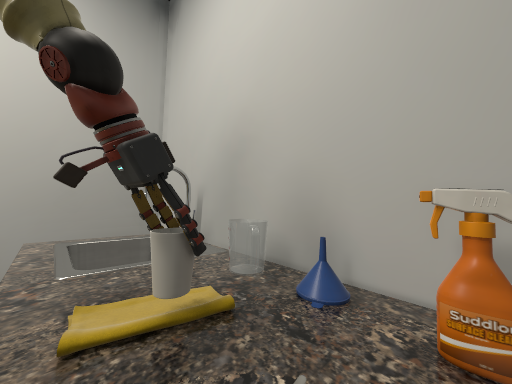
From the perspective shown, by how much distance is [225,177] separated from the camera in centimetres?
93.6

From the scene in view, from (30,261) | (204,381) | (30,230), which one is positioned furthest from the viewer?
(30,230)

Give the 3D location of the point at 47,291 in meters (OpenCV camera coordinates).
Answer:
(-0.437, 0.209, 0.442)

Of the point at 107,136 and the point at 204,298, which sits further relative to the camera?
the point at 204,298

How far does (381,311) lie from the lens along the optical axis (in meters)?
0.398

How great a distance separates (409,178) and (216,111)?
2.794 ft

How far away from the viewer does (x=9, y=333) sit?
0.993ft

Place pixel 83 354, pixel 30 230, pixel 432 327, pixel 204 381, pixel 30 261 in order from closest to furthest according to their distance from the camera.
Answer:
pixel 204 381 < pixel 83 354 < pixel 432 327 < pixel 30 261 < pixel 30 230

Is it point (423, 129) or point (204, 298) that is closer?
point (204, 298)

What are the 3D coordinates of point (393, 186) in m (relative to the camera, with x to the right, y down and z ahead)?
(0.309, -0.012, 0.473)

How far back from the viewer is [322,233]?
589 millimetres

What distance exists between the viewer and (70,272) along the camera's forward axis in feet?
1.810

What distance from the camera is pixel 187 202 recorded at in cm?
101.1

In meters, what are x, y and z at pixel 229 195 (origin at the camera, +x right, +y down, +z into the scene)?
(-0.114, 0.015, 0.907)

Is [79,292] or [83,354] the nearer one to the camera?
[83,354]

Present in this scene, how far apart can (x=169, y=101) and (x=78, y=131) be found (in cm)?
56.4

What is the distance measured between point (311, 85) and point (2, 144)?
142.6cm

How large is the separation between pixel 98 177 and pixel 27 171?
28.8 centimetres

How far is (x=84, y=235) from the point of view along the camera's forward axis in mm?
1208

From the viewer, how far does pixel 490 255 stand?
0.259m

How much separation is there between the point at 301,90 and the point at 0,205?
1.443 meters

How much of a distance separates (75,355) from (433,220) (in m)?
0.503

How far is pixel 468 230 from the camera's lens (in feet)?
0.882
